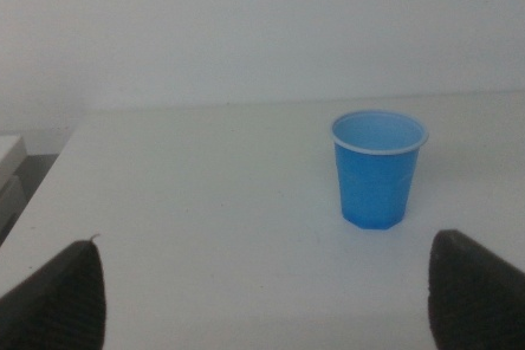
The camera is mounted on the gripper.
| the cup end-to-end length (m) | 0.092 |
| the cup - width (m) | 0.055 |
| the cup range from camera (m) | 0.425 |
